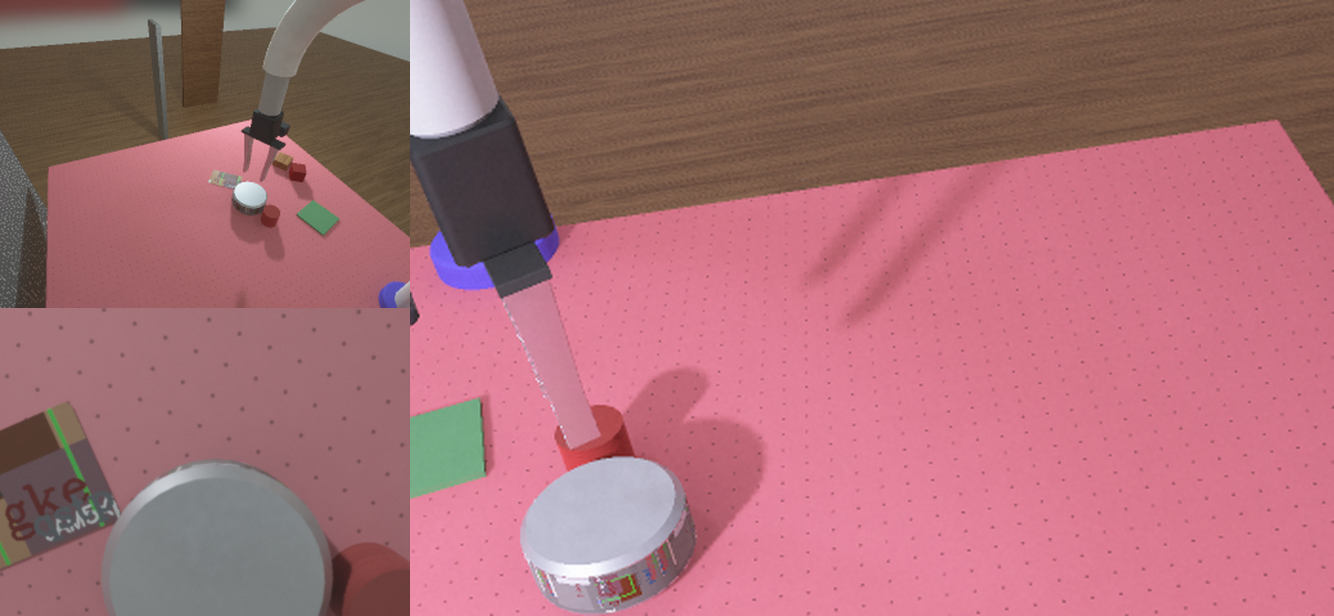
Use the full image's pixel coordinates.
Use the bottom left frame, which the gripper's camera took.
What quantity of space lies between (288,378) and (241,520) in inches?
2.61

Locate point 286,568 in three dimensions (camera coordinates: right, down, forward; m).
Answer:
(0.029, 0.038, 0.153)

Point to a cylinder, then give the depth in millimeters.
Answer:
(389, 606), 153 millimeters

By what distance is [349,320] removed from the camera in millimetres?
180

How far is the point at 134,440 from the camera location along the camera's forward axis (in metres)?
0.185

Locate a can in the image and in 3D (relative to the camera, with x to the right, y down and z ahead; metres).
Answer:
(217, 574), at (0.005, 0.040, 0.154)

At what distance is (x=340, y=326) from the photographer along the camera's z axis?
7.10 inches

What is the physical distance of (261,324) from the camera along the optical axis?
7.11 inches

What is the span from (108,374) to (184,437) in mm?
40

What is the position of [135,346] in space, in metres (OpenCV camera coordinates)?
(-0.028, -0.047, 0.182)

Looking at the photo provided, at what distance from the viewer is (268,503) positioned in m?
0.151

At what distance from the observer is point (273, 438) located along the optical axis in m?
0.184

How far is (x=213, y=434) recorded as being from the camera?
18.5 centimetres

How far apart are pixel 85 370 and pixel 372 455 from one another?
0.125 meters

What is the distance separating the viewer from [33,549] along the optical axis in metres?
0.189

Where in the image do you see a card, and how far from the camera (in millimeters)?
(6, 496), 187 millimeters
